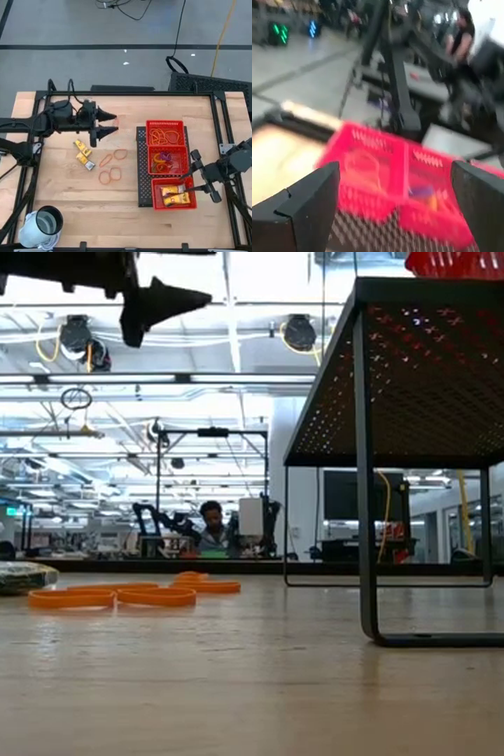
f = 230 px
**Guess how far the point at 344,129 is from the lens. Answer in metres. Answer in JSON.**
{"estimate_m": 0.37}

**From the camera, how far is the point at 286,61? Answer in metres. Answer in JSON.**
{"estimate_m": 3.89}

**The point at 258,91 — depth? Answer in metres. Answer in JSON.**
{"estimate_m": 2.64}

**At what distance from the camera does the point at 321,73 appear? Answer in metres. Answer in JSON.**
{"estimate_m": 3.95}

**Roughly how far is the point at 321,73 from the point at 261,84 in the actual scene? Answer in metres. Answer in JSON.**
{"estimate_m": 1.29}

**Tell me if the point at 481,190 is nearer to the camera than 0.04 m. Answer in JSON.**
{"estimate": false}

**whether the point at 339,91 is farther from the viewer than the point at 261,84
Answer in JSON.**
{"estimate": true}

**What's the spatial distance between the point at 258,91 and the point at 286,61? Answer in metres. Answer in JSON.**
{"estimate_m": 1.45}

